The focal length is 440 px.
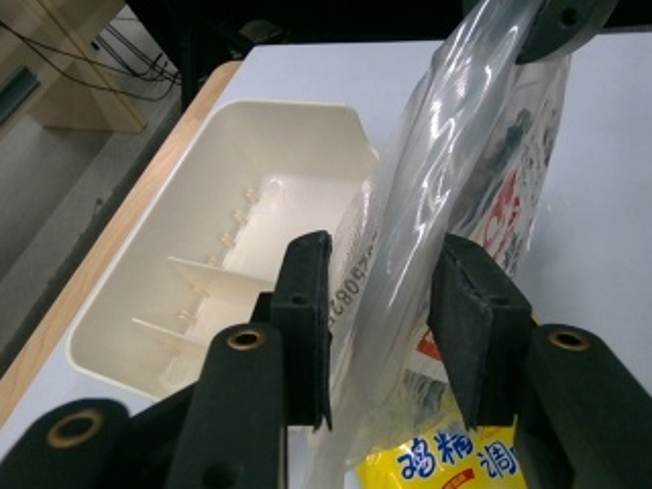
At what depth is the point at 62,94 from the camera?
1.572 metres

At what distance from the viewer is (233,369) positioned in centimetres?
6.3

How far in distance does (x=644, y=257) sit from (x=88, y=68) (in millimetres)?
1584

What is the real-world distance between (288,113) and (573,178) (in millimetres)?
230

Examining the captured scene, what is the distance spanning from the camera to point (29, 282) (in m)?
1.350

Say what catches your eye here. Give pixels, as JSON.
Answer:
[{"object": "clear plastic bag", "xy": [453, 174]}]

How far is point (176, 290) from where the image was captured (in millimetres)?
347

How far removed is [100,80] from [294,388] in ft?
5.396

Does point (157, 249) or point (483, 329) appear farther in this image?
point (157, 249)

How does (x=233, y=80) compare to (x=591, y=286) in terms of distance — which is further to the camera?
(x=233, y=80)

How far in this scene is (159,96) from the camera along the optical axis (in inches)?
66.55

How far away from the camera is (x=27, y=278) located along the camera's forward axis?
4.471 ft

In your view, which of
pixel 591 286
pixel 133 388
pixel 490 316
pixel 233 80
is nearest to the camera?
pixel 490 316

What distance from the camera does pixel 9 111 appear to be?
1.244m

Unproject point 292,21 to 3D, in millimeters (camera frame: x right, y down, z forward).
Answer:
(-105, -702, 1382)

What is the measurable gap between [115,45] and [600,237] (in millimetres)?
1968

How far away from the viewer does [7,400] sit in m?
0.399

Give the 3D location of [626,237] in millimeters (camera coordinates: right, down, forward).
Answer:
(212, -5, 304)
